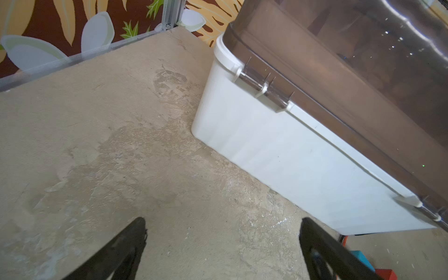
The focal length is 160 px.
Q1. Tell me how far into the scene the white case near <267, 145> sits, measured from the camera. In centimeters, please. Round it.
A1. That's 19cm.

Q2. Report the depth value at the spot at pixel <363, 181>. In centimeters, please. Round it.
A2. Roughly 17cm from the viewpoint.

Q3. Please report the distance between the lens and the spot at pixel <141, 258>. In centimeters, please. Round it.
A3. The spot at pixel <141, 258> sits about 15cm away.

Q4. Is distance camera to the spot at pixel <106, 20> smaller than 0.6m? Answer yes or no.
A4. Yes.

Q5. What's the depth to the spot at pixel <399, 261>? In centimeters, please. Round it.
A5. Close to 31cm.

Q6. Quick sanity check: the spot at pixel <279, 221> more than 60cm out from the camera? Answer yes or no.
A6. No.

